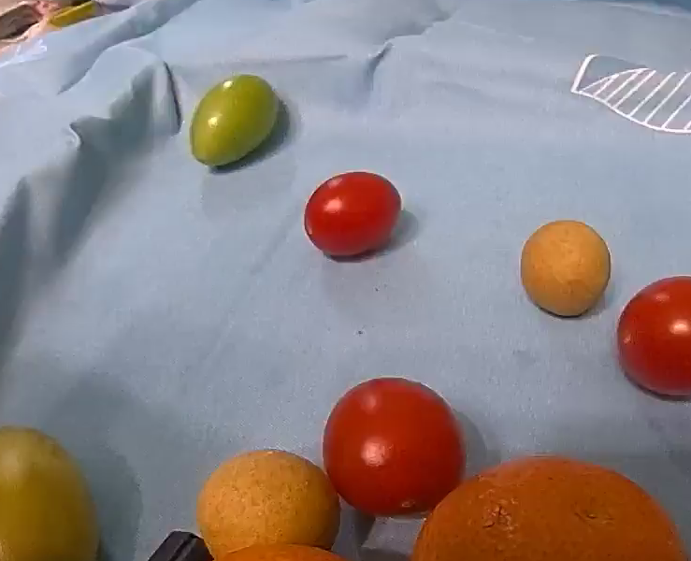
the point at (178, 342) depth (from camera) ... 162 mm.
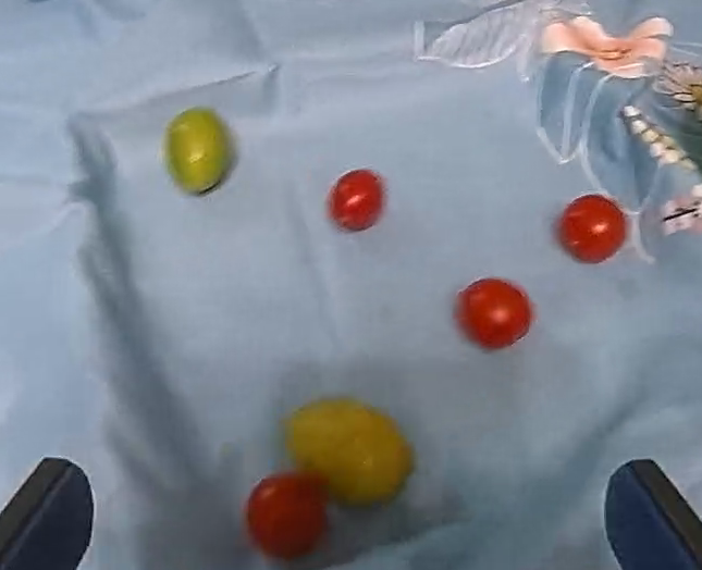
the point at (244, 276) depth (from camera) ... 292 mm.
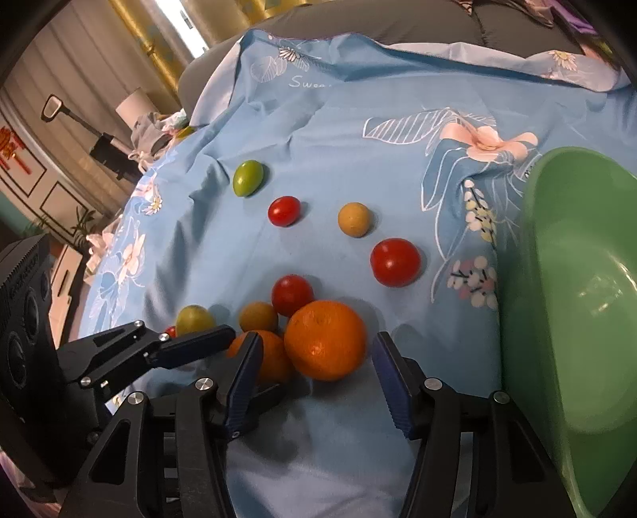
the point at (258, 398) depth (from camera) ... 108 mm.
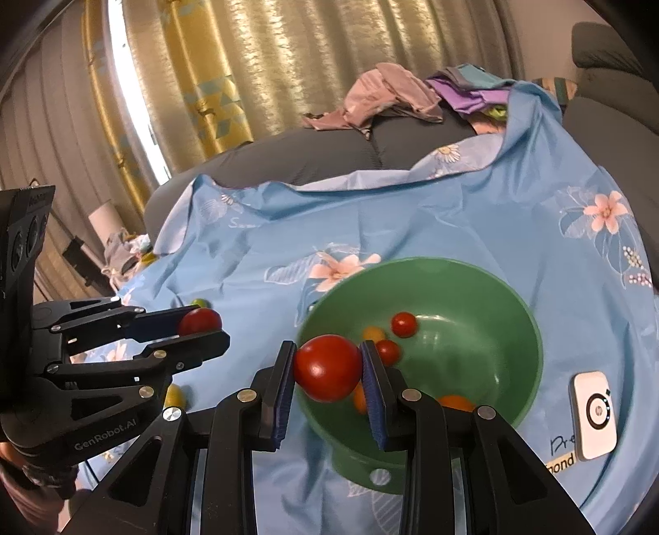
the point at (384, 491) depth (from camera) ... 107 mm.
